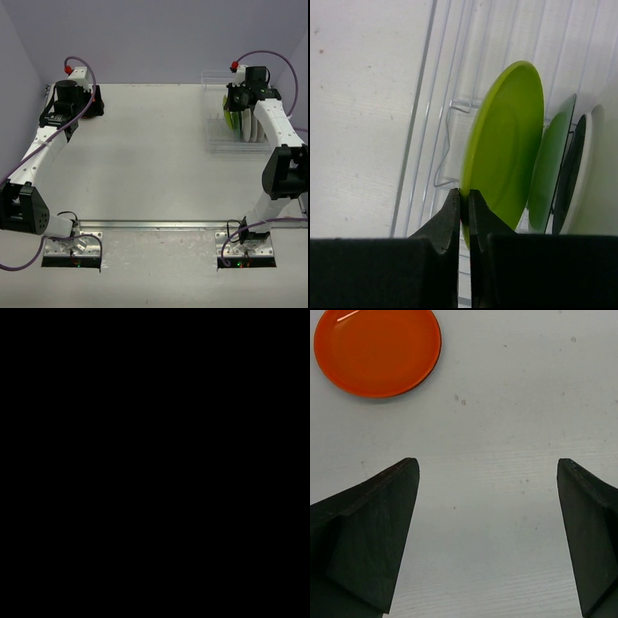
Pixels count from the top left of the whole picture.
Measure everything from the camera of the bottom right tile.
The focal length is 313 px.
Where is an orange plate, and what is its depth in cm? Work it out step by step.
Location: (377, 341)
Endpoints: (314, 342), (441, 342)
Size in pixels = 441 - 314 = 127 px
True size ≈ 15.1 cm
Distance from the camera = focal length × true size / size in pixels = 313 × 15.1 / 127 = 37.2 cm
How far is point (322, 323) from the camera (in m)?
0.377
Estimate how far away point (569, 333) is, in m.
0.437
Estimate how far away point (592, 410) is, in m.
0.416
